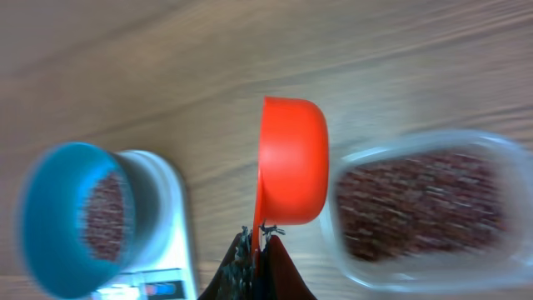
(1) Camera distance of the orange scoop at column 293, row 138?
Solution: 108 mm.
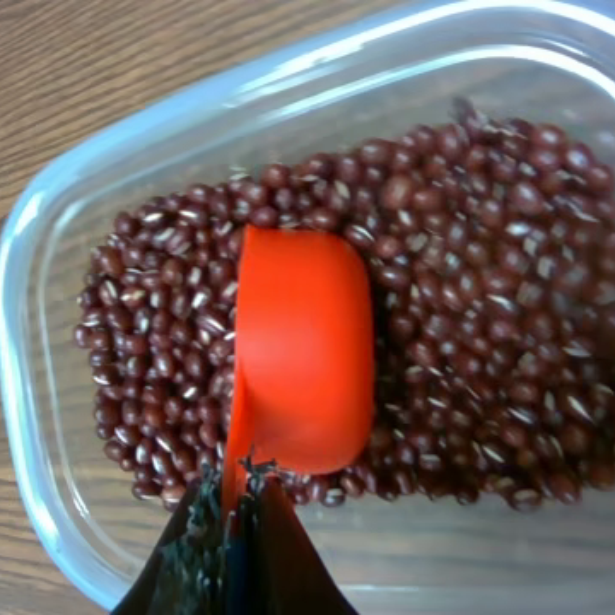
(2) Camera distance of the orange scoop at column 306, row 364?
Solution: 115 mm.
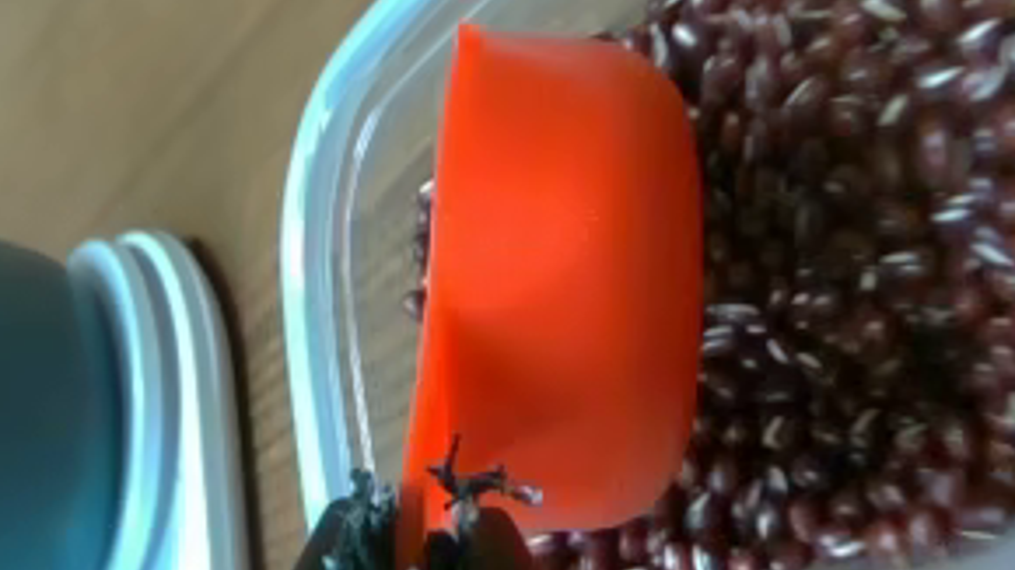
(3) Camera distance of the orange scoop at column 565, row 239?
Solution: 122 mm.
